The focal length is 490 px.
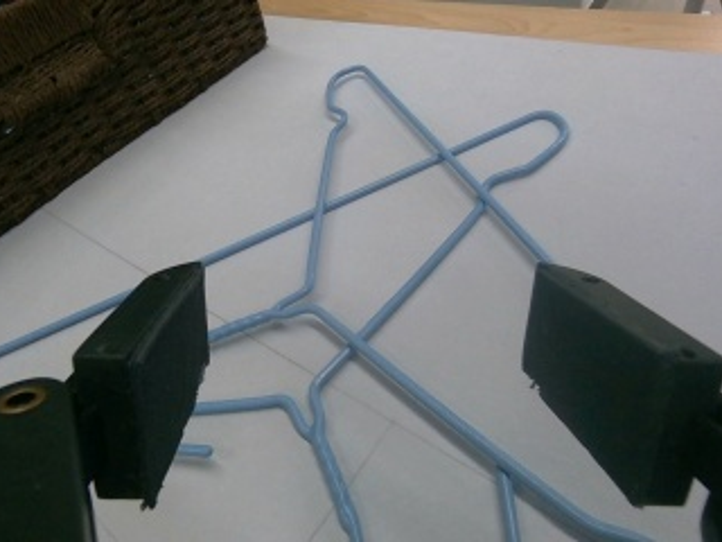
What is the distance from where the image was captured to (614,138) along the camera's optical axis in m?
0.273

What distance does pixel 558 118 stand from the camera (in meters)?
0.289

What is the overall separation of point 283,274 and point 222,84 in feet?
0.760

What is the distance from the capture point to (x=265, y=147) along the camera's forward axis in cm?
32.5

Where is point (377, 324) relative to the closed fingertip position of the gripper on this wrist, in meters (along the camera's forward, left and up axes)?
(0.102, -0.007, -0.017)

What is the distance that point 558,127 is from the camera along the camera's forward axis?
288mm

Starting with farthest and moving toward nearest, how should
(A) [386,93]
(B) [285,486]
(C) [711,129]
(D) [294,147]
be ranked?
(A) [386,93] > (D) [294,147] > (C) [711,129] > (B) [285,486]

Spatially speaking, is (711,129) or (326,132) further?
(326,132)

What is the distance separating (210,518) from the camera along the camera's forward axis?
170 millimetres

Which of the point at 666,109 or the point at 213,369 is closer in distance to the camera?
the point at 213,369

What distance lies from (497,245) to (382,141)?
0.364ft

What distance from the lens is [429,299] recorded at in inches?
8.67

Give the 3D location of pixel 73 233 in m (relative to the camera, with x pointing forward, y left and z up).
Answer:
(0.296, 0.182, 0.024)

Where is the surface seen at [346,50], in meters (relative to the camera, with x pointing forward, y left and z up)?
(0.398, 0.012, 0.179)

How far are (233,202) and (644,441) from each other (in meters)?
0.256

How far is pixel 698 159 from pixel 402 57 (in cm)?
21.1

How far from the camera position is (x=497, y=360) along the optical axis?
0.642 ft

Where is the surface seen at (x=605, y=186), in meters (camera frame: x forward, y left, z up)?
(0.250, -0.119, 0.042)

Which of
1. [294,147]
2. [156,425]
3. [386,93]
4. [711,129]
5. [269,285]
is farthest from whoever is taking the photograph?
[386,93]

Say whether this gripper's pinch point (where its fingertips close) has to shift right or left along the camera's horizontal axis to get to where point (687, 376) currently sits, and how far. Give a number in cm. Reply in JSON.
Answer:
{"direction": "right", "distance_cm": 4.4}

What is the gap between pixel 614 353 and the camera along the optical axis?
7.9 centimetres

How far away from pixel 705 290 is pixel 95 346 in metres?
0.220

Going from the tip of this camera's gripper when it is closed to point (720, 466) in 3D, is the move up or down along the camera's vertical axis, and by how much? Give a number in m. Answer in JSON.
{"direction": "down", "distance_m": 0.019}

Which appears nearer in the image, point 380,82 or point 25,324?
point 25,324

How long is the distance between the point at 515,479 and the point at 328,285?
4.50 inches

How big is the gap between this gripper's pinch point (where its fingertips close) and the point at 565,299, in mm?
43

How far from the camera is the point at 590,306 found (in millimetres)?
84
